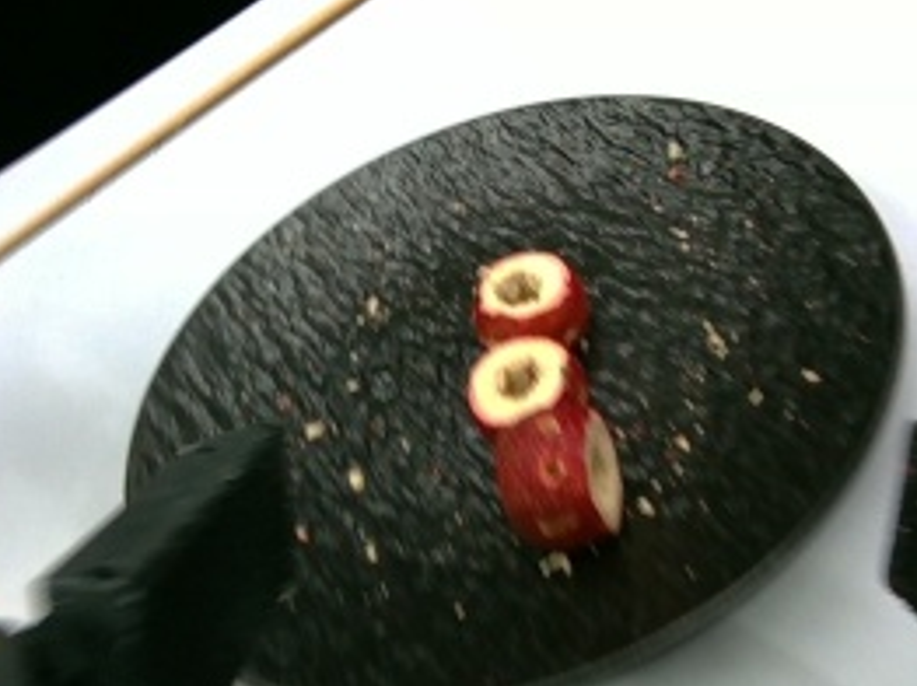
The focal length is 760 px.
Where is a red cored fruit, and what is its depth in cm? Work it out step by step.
Position in the image: (533, 292)
Edge pixels: (477, 299), (586, 299)
Apparent span = 586 - 477 = 109 px
Real span: about 2.8 cm
Distance from the camera = focal length * real span / apparent span = 760 * 2.8 / 109 = 19.5 cm
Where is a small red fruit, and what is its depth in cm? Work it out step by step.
Position in the image: (526, 376)
Edge pixels: (471, 399), (576, 361)
Apparent span = sqrt((576 - 471)^2 + (399 - 361)^2) = 112 px
Real span: about 2.7 cm
Distance from the camera = focal length * real span / apparent span = 760 * 2.7 / 112 = 18.3 cm
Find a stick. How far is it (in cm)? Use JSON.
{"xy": [8, 243], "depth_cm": 38.9}
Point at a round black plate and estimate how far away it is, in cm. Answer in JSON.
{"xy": [712, 225], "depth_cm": 21.2}
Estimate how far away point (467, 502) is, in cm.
18.3
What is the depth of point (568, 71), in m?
0.323
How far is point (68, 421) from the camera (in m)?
0.275
